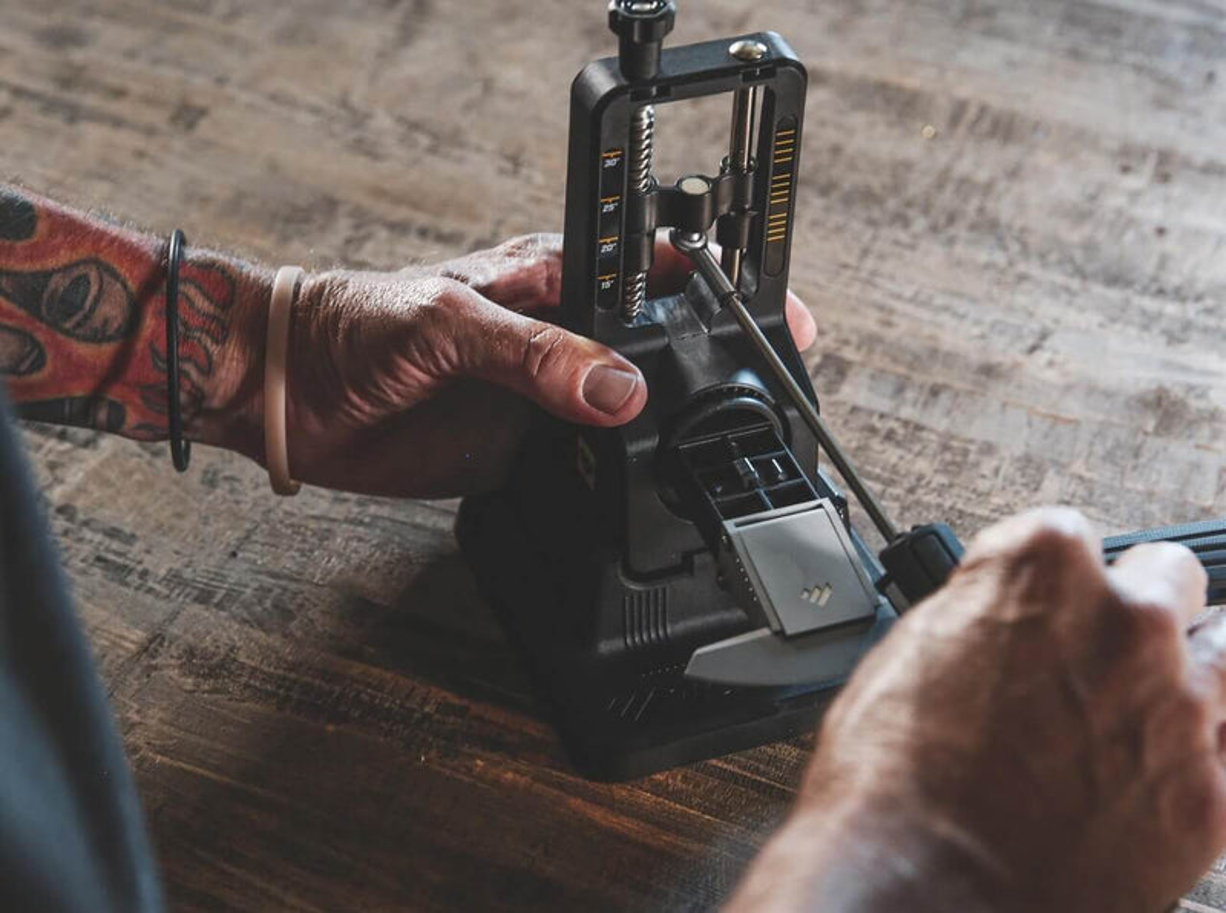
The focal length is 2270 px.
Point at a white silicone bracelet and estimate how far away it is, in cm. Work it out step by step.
Location: (279, 380)
Opposite edges: (276, 492), (282, 267)
Size in the image = √((282 - 276)² + (492 - 267)²) = 225 px
Physical size ≈ 6.8 cm
Distance from the camera = focal length × physical size / size in the image = 2270 × 6.8 / 225 = 68.6 cm
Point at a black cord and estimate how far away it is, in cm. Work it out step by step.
Location: (172, 351)
Opposite edges: (175, 229), (181, 471)
Size in the image = √((181 - 175)² + (471 - 229)²) = 242 px
Physical size ≈ 7.3 cm
Distance from the camera = focal length × physical size / size in the image = 2270 × 7.3 / 242 = 68.5 cm
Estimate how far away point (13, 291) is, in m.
0.68
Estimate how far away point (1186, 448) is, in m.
0.74
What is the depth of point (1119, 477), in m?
0.73
